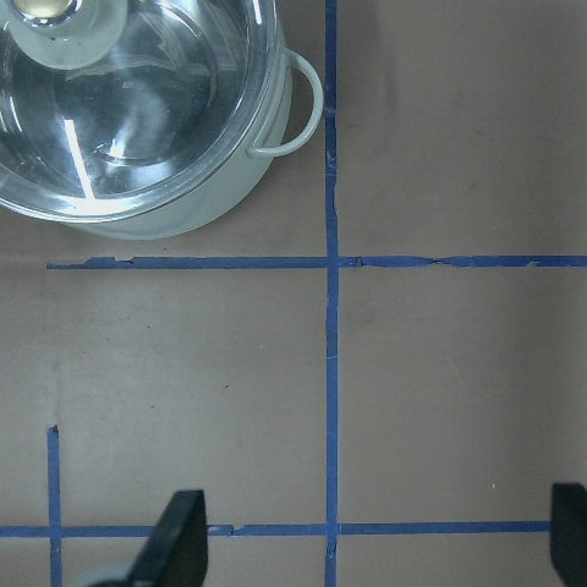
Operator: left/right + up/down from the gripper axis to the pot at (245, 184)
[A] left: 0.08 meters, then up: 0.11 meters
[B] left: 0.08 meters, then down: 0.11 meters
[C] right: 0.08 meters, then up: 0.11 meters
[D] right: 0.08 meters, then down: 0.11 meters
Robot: [A]
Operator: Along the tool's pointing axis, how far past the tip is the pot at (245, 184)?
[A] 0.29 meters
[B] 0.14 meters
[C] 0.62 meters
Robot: [A]
